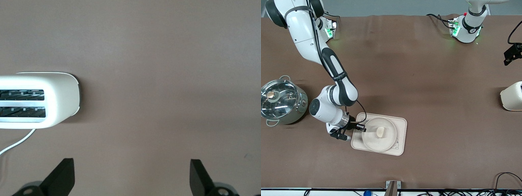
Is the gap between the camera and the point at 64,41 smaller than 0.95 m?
yep
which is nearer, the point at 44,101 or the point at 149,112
point at 44,101
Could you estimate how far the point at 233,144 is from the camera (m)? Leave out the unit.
0.607
